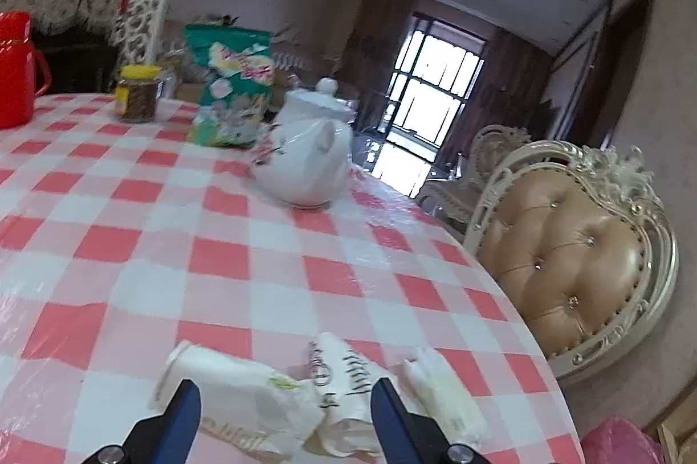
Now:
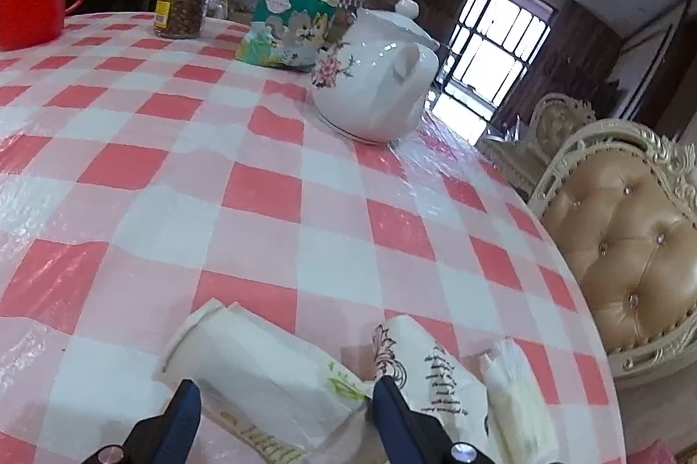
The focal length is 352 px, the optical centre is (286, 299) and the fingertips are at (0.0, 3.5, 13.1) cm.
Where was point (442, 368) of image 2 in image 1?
[356, 363]
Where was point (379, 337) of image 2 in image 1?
[310, 350]
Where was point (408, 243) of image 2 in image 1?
[340, 286]
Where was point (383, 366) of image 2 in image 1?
[314, 369]
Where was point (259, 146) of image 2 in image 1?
[213, 220]
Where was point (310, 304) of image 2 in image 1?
[262, 338]
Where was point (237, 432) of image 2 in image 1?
[214, 432]
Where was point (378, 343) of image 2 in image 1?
[310, 355]
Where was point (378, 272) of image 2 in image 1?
[315, 310]
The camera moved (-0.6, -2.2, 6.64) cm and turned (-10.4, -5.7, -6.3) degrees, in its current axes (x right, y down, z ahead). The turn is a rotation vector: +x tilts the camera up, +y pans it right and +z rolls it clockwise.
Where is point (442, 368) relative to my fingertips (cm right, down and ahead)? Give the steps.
Same point in image 1: (356, 363)
Lens distortion: large, but it has little effect on this depth
With the camera's turn undone = (356, 363) rotated by (10.4, 5.7, 6.3) degrees = (388, 308)
Parallax in y = 308 − 368 = -60 px
Pixels from centre = 308 − 299 = 9 px
Depth = (focal length × move down − pixels from centre × move ahead) ÷ parallax = (352 × (-2.2) − 9 × 6.64) ÷ (-60) = (-774.4 − 59.76) ÷ (-60) = -834.16 ÷ (-60) = 13.9 cm
Right of the camera ≈ 6.7 cm
Down from the camera ≈ 3.0 cm
Offset = (right, down, depth) − fingertips = (6.7, 3.0, 13.9) − (0.0, 3.5, 13.1) = (6.7, -0.5, 0.8) cm
Would the fingertips close on that exact spot? no
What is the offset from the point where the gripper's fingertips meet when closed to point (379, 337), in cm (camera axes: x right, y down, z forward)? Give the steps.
Same point in image 1: (310, 350)
Lens distortion: small
With the camera's turn undone = (310, 350) rotated by (10.4, 5.7, 6.3) degrees = (343, 290)
Parallax in y = 290 − 337 = -47 px
Pixels from centre = 290 − 299 = -9 px
Depth = (focal length × move down − pixels from centre × move ahead) ÷ parallax = (352 × (-2.2) − (-9) × 6.64) ÷ (-47) = (-774.4 − (-59.76)) ÷ (-47) = -714.64 ÷ (-47) = 15.2 cm
Right of the camera = (x − centre x) × depth ÷ focal length = (379 − 286) × 15.2 ÷ 352 = 4.0 cm
Down from the camera = (y − centre y) × depth ÷ focal length = (337 − 299) × 15.2 ÷ 352 = 1.6 cm
Offset = (right, down, depth) − fingertips = (4.0, 1.6, 15.2) − (0.0, 3.5, 13.1) = (4.0, -1.9, 2.1) cm
Would the fingertips close on that exact spot? no
